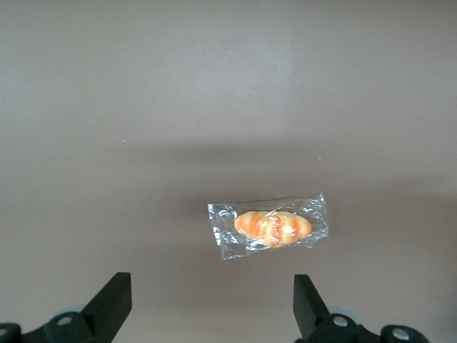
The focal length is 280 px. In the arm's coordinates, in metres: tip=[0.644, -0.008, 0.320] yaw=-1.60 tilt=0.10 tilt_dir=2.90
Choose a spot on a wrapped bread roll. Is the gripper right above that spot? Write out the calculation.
Wrapped bread roll: pixel (270, 227)
Spot straight below the gripper: (226, 155)
Error right in the image: about 0.075 m
Error up in the image: about -0.116 m
Image right, in the arm's axes = (cos(yaw), sin(yaw)) = (cos(-1.60), sin(-1.60)) = (-0.029, -1.000)
Image up, in the arm's axes = (-sin(yaw), cos(yaw)) = (1.000, -0.029)
Move = error right * image right + error up * image up = 0.075 * (-0.029, -1.000) + (-0.116) * (1.000, -0.029) = (-0.118, -0.072) m
Goal = tip + move = (0.644, -0.008) + (-0.118, -0.072) = (0.526, -0.080) m
Length of the move = sqrt((-0.118)^2 + (-0.072)^2) = 0.138 m
Lined up (within 0.02 m)? 0.138 >= 0.02, so no
